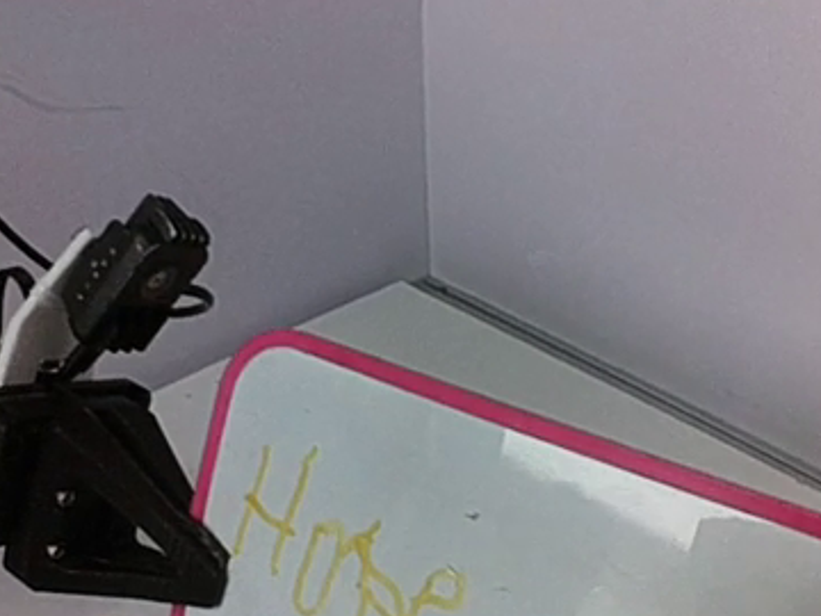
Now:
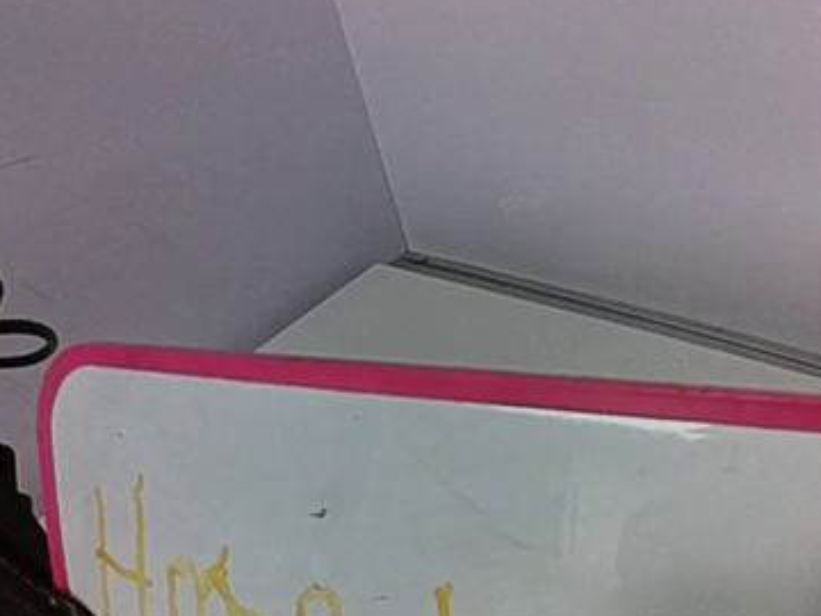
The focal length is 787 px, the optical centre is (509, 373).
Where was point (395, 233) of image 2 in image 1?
[422, 257]
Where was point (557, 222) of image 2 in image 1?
[579, 284]
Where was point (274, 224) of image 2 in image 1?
[319, 223]
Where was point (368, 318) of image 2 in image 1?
[387, 330]
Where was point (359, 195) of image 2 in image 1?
[399, 214]
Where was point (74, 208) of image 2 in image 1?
[146, 165]
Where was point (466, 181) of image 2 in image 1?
[503, 226]
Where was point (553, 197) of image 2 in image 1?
[581, 261]
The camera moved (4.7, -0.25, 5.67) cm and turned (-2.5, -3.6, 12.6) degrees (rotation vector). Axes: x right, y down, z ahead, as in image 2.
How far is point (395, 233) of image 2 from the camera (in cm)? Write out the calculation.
In image 1: (422, 257)
Lens distortion: small
Without the rotation = (422, 257) rotated by (2.5, 3.6, -12.6) degrees = (444, 239)
Disparity in x = 444 - 395 = 49 px
Pixels from centre = 444 - 509 = -65 px
Depth = (focal length * move right - pixels from centre * move ahead) / disparity = (787 * 4.7 - (-65) * 5.67) / 49 = (3698.9 - (-368.55)) / 49 = 4067.45 / 49 = 83.0 cm
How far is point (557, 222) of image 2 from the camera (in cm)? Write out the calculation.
In image 1: (579, 284)
Lens distortion: small
Without the rotation = (579, 284) rotated by (2.5, 3.6, -12.6) degrees = (604, 230)
Disparity in x = 604 - 557 = 47 px
Pixels from centre = 604 - 509 = 95 px
Depth = (focal length * move right - pixels from centre * move ahead) / disparity = (787 * 4.7 - 95 * 5.67) / 47 = (3698.9 - 538.65) / 47 = 3160.25 / 47 = 67.2 cm
